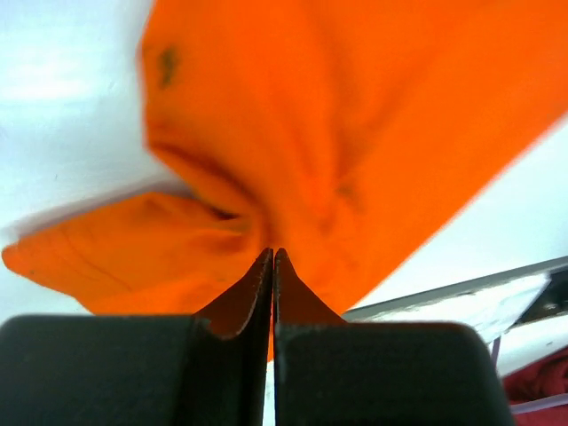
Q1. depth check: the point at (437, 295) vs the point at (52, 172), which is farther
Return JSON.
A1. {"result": "point at (437, 295)"}

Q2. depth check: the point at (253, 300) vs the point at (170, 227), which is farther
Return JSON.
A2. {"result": "point at (170, 227)"}

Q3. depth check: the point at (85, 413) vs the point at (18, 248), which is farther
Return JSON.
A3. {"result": "point at (18, 248)"}

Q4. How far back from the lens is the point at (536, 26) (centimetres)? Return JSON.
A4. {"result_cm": 16.4}

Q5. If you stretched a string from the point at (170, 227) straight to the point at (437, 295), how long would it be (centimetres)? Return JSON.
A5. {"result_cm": 24.5}

